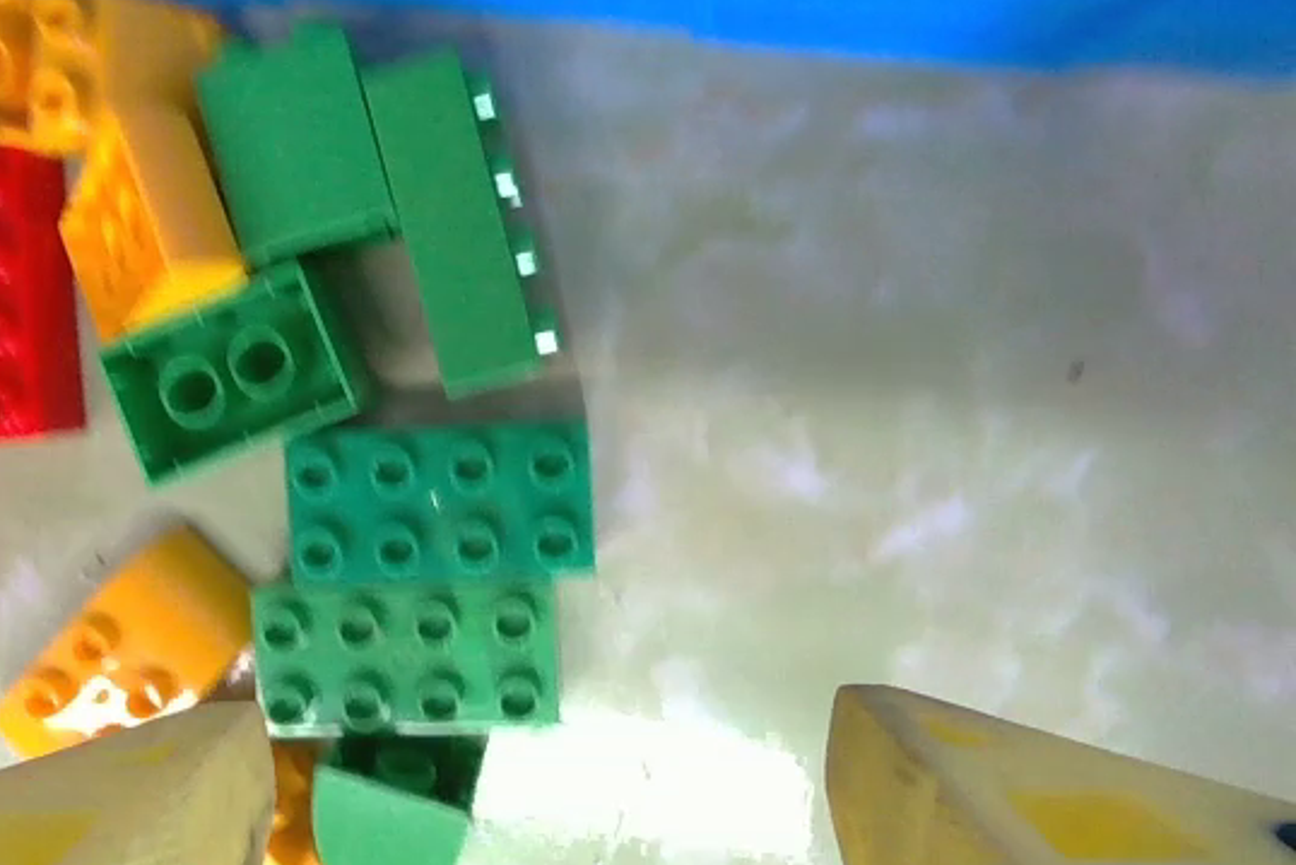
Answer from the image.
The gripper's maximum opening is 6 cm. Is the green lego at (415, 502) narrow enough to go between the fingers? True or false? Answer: True.
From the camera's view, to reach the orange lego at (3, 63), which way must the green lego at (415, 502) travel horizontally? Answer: left
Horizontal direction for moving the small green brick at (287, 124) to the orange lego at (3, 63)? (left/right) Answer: left
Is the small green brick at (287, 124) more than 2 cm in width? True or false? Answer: True.
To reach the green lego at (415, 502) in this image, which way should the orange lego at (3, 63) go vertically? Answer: down
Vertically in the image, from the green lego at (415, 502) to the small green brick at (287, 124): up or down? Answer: up
